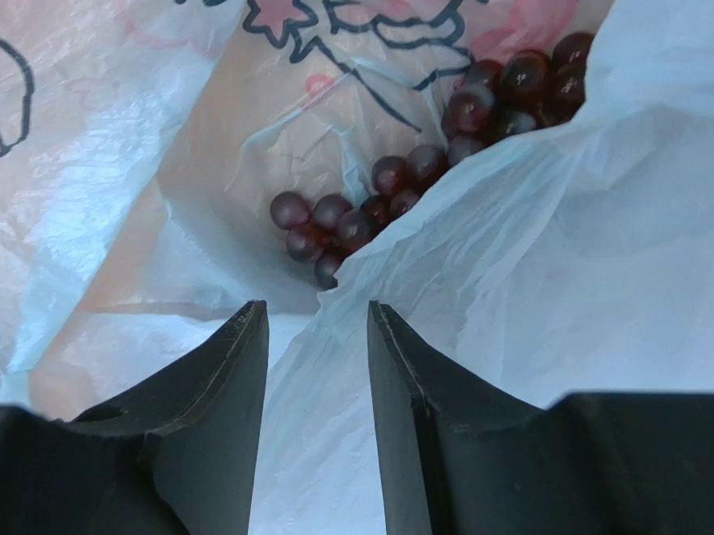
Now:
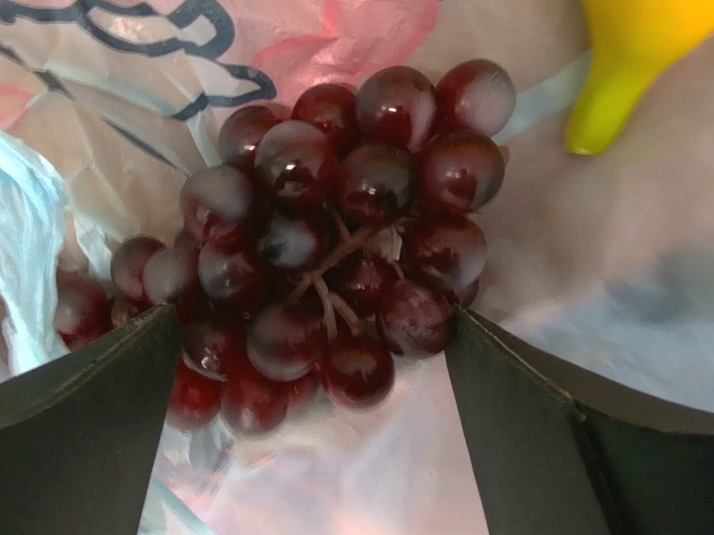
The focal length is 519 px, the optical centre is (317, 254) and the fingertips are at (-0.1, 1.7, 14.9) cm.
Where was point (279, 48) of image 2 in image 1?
[484, 37]
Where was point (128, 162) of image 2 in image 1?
[379, 123]
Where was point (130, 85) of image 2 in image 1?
[393, 69]
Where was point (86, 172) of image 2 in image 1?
[354, 130]
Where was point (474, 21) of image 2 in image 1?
[596, 9]
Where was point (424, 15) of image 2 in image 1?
[567, 10]
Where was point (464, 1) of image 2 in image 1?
out of view
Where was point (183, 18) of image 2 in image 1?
[438, 21]
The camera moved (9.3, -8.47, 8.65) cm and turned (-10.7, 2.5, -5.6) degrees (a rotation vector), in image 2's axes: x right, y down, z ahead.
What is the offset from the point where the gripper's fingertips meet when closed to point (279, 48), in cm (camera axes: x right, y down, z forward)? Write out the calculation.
In image 1: (484, 37)
Lens distortion: small
Corrected for the turn = (484, 37) rotated by (10.7, -2.5, 5.6) degrees = (502, -65)
Parallax in x = 502 - 279 = 223 px
Pixels from centre = 502 - 317 = 185 px
Depth = (focal length * move right - pixels from centre * move ahead) / parallax = (519 * 9.3 - 185 * 8.65) / 223 = (4826.7 - 1600.25) / 223 = 3226.45 / 223 = 14.5 cm
Right of the camera = (x - centre x) * depth / focal length = (279 - 317) * 14.5 / 519 = -1.1 cm
Down from the camera = (y - centre y) * depth / focal length = (48 - 254) * 14.5 / 519 = -5.8 cm
Offset = (right, down, depth) - fingertips = (-1.1, -5.8, 14.5) - (-0.1, 1.7, 14.9) = (-1.0, -7.5, -0.4) cm
If I closed now, would that point be between the fingertips? no
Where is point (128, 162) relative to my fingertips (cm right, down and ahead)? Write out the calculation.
In image 1: (379, 123)
Lens distortion: small
Corrected for the turn = (379, 123) rotated by (10.7, -2.5, 5.6) degrees = (378, 21)
Parallax in x = 378 - 128 = 250 px
Pixels from centre = 378 - 317 = 61 px
Depth = (focal length * move right - pixels from centre * move ahead) / parallax = (519 * 9.3 - 61 * 8.65) / 250 = (4826.7 - 527.65) / 250 = 4299.05 / 250 = 17.2 cm
Right of the camera = (x - centre x) * depth / focal length = (128 - 317) * 17.2 / 519 = -6.3 cm
Down from the camera = (y - centre y) * depth / focal length = (162 - 254) * 17.2 / 519 = -3.0 cm
Offset = (right, down, depth) - fingertips = (-6.3, -3.0, 17.2) - (-0.1, 1.7, 14.9) = (-6.2, -4.7, 2.3) cm
If I closed now, would that point be between the fingertips? no
